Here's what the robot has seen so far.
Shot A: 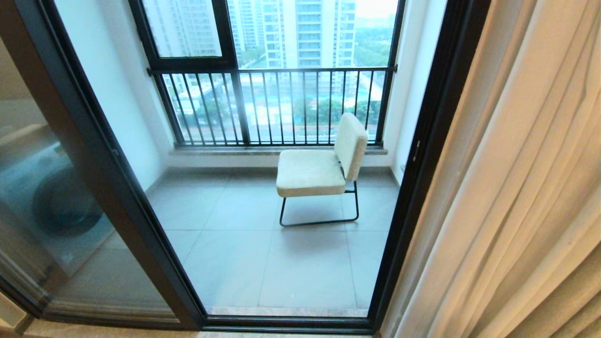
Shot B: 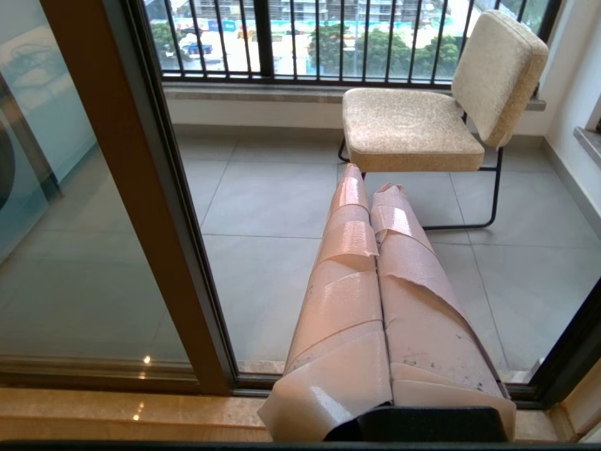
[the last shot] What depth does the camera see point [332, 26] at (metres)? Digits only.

2.12

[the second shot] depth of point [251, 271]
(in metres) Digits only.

1.69

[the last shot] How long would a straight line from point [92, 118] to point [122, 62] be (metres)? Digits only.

0.11

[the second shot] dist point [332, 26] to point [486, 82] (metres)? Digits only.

0.96

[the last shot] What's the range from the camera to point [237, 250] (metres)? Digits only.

1.78

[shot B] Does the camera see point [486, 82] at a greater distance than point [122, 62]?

yes

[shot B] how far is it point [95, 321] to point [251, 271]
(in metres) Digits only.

0.72

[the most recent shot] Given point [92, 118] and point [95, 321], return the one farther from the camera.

point [95, 321]

